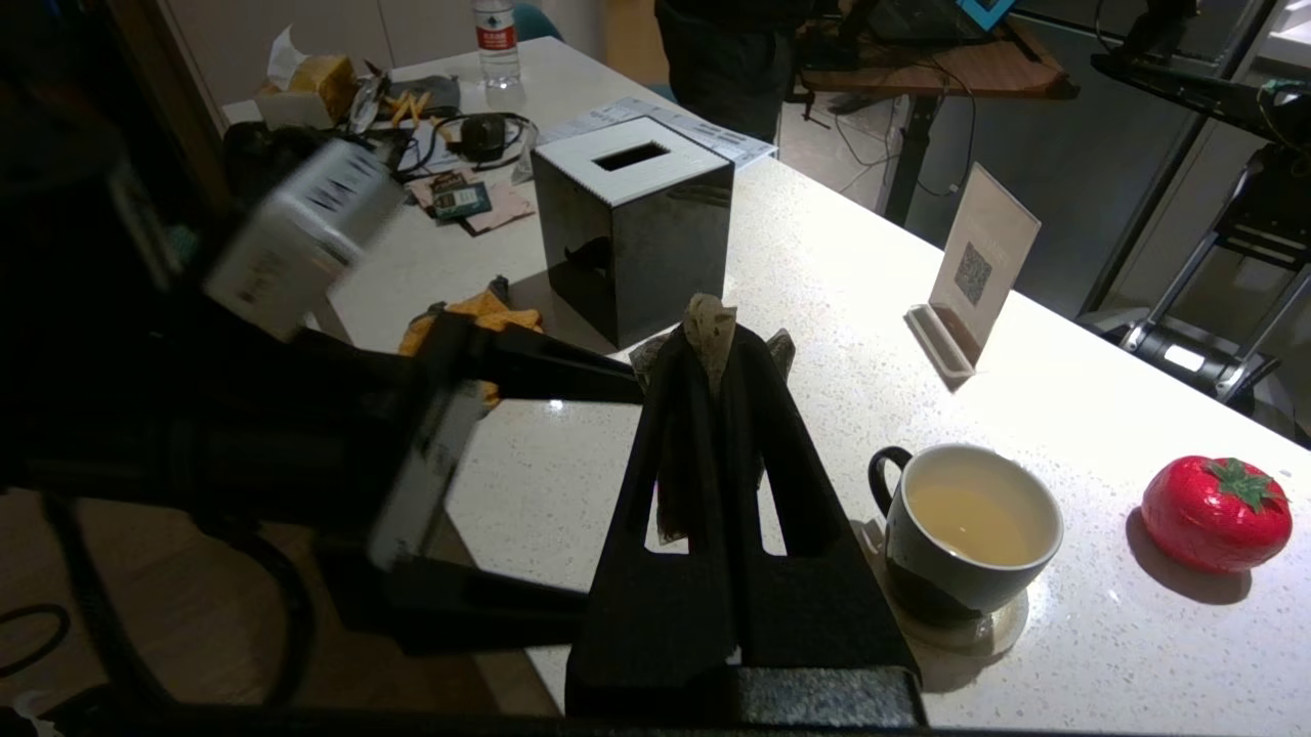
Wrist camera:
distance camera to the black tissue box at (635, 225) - 0.568 metres
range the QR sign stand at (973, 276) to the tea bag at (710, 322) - 0.555 metres
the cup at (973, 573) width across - 0.104 metres
